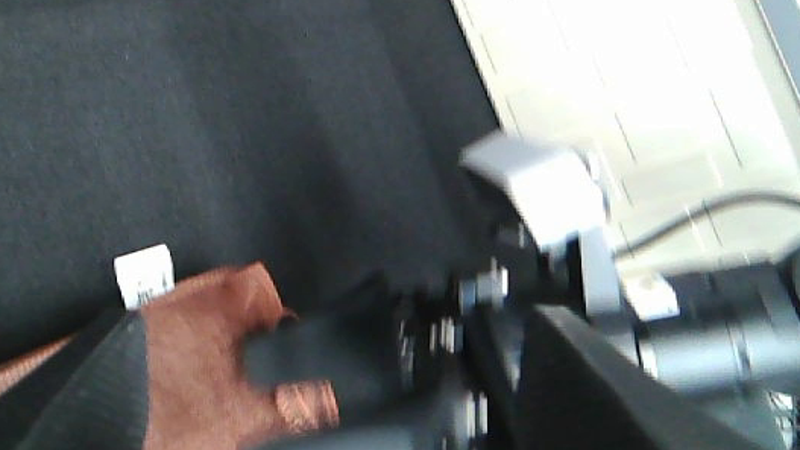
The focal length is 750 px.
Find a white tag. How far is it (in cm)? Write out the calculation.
Position in the image: (143, 277)
Edge pixels: (117, 285), (174, 269)
Size in pixels = sqrt((174 - 117)**2 + (285 - 269)**2) = 59 px
Real size ~ 2.7 cm
Distance from the camera = focal length * real size / size in pixels = 750 * 2.7 / 59 = 34.3 cm
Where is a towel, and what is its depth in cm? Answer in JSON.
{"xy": [198, 441], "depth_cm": 33.3}
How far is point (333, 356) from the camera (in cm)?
30.4
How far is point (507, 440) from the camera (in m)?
0.230
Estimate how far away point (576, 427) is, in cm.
9.8
